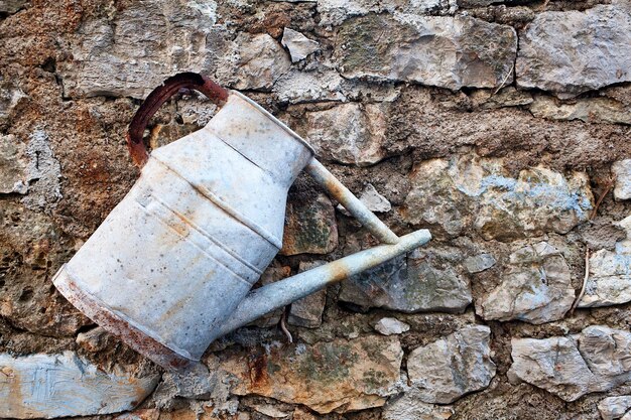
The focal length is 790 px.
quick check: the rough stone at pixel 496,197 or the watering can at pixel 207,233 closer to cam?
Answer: watering can
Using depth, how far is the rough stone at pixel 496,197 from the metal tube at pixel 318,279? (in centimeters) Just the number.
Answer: 29.3
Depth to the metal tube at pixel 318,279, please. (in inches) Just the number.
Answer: 38.8
